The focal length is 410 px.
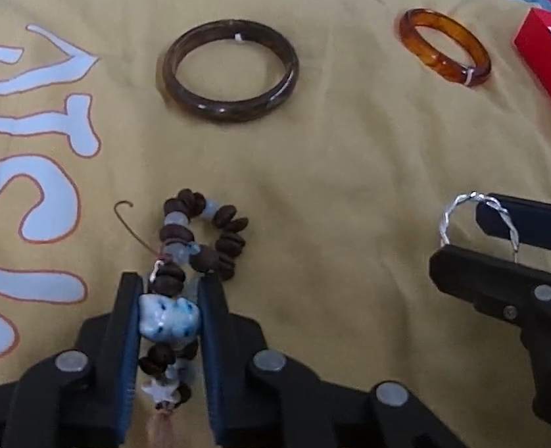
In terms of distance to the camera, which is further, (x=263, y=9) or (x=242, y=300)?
(x=263, y=9)

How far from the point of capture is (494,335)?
0.500ft

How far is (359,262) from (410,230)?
0.104 feet

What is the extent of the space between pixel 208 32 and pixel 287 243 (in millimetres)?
137

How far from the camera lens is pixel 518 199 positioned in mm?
151

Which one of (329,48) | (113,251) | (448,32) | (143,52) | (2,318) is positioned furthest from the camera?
(448,32)

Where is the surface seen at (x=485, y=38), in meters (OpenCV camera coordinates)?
(0.181, -0.138, 0.273)

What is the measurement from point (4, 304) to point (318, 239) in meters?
0.120

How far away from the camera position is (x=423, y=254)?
0.548ft

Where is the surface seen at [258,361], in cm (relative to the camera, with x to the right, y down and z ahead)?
(-0.3, 2.9, 8.3)

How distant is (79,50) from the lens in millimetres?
188

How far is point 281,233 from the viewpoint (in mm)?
159

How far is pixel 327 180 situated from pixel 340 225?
0.077 ft

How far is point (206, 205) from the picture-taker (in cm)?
15.6

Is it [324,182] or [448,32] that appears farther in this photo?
[448,32]

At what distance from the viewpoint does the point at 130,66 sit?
191 millimetres

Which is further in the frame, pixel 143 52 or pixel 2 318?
pixel 143 52

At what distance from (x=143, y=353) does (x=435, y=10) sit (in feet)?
1.043

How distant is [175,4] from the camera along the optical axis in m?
0.226

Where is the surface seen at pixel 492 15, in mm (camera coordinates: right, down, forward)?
(214, -176, 300)

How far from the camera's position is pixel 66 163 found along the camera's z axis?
0.497ft

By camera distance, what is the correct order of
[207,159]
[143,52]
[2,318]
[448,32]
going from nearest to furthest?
1. [2,318]
2. [207,159]
3. [143,52]
4. [448,32]

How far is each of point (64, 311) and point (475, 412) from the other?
0.517 ft
